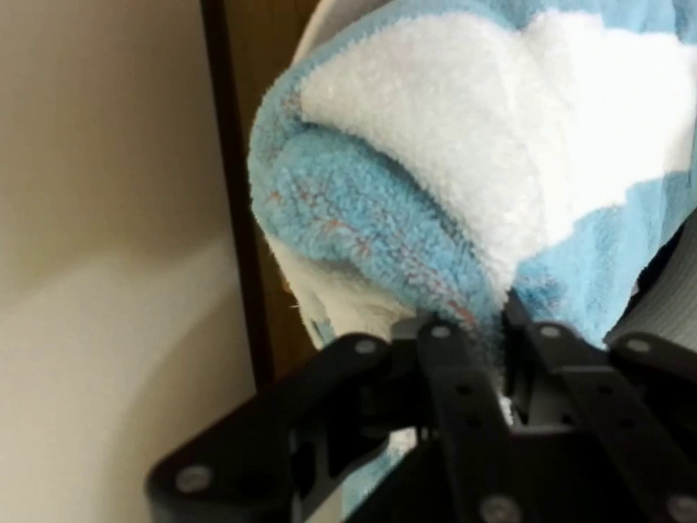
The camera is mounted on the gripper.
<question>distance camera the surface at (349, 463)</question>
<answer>The estimated depth of the surface at (349, 463) from the camera is 11.8cm.</answer>
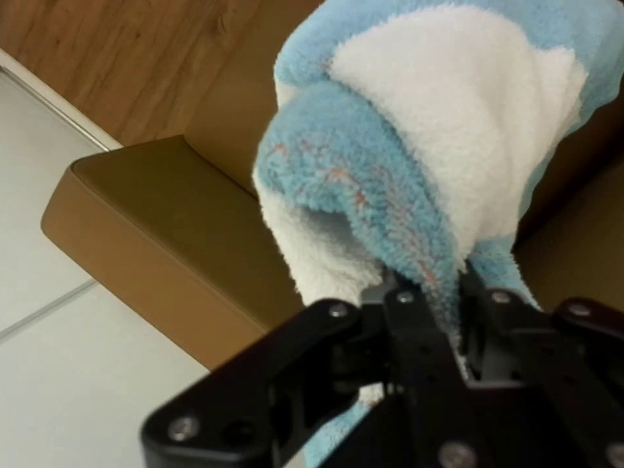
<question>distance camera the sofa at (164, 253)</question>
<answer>The estimated depth of the sofa at (164, 253) from the camera is 55.3cm.</answer>
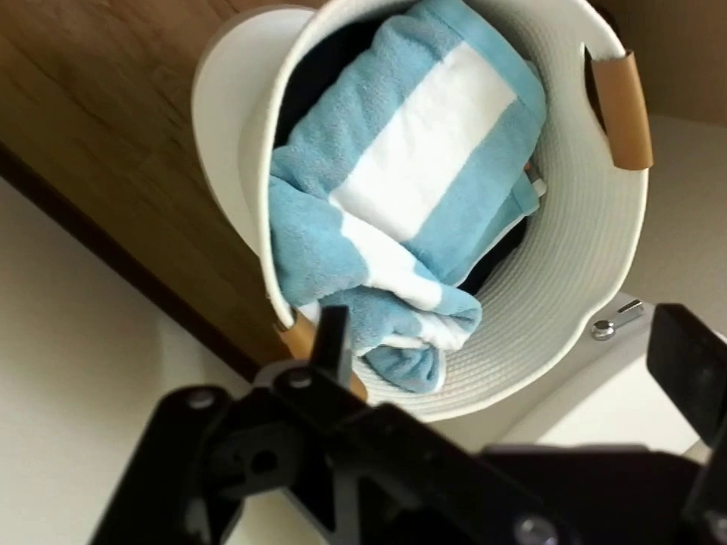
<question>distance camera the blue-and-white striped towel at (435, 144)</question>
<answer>The estimated depth of the blue-and-white striped towel at (435, 144) from the camera is 56.5cm.</answer>
